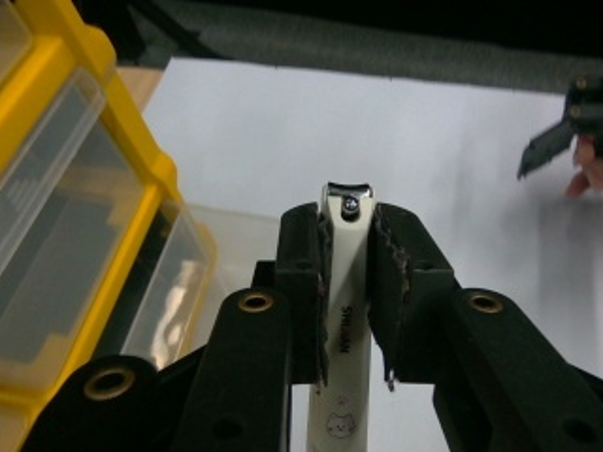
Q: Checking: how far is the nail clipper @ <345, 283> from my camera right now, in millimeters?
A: 92 millimeters
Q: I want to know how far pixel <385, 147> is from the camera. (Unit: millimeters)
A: 390 millimeters
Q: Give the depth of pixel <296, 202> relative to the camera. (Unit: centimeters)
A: 36 centimeters
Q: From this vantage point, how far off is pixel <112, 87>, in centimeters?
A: 18 centimeters
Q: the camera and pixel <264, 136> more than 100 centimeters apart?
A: nope
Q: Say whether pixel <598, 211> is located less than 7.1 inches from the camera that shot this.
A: nope
